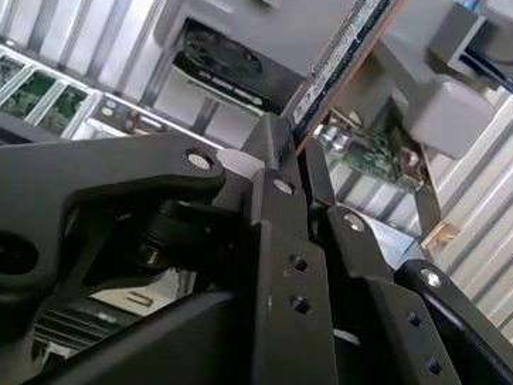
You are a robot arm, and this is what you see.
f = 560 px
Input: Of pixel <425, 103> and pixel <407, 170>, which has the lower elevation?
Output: pixel <407, 170>
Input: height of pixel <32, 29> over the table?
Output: 0.0 cm
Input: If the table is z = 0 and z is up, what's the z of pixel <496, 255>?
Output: 0.0 cm
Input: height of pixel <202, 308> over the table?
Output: 29.1 cm
